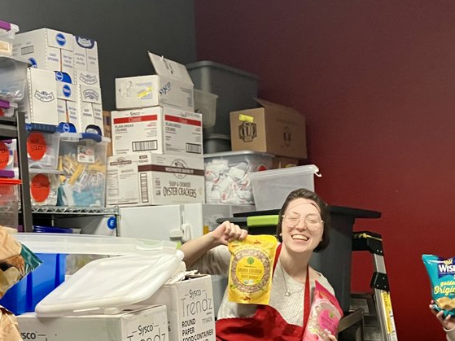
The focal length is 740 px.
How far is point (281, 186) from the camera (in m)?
3.730
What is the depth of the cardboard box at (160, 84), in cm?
368.2
